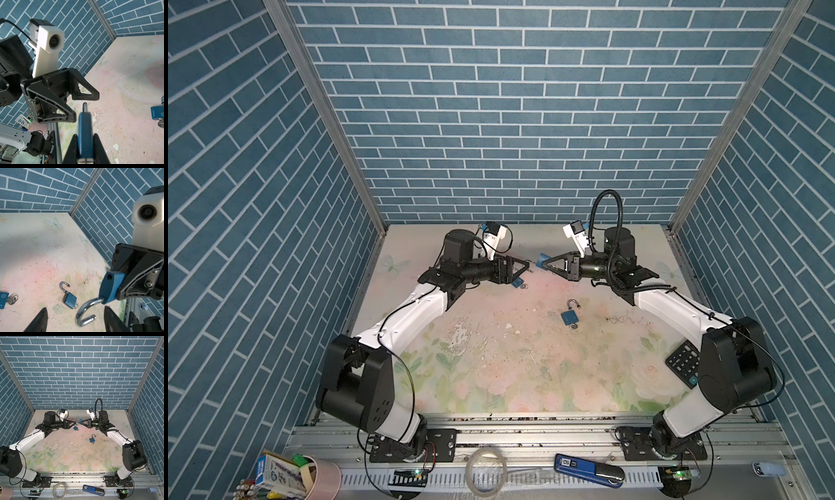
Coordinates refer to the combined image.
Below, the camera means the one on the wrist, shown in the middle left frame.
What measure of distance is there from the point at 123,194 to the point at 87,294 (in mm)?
579

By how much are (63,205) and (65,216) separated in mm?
65

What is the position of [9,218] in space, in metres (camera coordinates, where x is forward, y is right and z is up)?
(0.377, -0.307, 0.125)

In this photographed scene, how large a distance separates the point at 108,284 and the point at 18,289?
28.4cm

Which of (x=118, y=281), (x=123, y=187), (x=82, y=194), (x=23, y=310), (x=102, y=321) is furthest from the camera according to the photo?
(x=82, y=194)

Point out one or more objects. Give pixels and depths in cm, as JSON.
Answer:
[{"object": "padlock", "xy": [111, 287], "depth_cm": 9.7}, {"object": "small silver key", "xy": [12, 299], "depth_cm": 23.1}]

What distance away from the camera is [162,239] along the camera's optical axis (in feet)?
0.396

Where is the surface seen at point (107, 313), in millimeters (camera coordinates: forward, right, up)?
(79, 23, -53)

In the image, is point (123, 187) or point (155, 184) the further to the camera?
point (123, 187)

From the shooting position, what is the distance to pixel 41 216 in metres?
0.510

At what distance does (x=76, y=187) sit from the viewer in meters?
0.610

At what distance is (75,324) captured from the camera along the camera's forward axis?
30.6 cm

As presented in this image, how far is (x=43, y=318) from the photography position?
0.072 m

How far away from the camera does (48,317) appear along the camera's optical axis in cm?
26.7

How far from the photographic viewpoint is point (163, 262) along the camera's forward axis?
13.0 cm

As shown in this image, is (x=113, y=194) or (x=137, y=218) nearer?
(x=137, y=218)

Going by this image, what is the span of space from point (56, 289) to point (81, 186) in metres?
0.619

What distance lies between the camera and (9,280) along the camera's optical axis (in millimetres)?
257
